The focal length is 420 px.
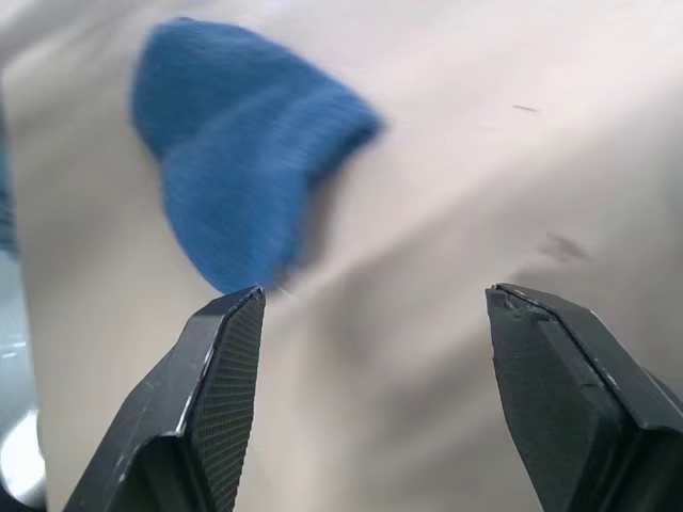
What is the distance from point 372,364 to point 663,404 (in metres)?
0.07

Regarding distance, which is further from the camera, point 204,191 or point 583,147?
point 204,191

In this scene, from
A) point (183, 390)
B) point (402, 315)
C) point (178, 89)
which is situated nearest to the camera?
point (183, 390)

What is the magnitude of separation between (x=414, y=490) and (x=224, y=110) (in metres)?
0.15

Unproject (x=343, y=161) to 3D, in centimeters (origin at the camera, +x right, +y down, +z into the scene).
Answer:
(0.3, -3.4, 15.2)

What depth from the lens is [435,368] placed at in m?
0.11

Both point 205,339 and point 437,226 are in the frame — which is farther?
point 437,226

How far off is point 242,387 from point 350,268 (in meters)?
0.06

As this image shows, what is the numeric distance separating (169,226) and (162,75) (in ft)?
0.27

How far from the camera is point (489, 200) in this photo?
12.9 cm

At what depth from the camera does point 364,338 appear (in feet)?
0.40

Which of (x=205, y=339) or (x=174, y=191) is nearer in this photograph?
(x=205, y=339)

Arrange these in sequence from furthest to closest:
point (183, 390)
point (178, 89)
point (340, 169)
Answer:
point (178, 89) → point (340, 169) → point (183, 390)

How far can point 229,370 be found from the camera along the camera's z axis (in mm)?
73

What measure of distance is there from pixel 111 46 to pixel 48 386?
217 mm

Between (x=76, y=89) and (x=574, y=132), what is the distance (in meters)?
0.28

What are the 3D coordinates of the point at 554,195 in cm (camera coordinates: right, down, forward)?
(6.4, -1.8, 12.3)

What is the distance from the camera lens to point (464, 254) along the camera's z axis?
12.4cm

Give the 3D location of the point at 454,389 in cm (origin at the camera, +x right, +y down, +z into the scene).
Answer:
(3.0, 3.4, 10.7)

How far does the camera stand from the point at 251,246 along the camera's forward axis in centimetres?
14.3

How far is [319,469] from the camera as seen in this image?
0.11m

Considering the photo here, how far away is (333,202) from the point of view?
0.478 ft

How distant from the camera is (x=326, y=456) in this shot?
111mm
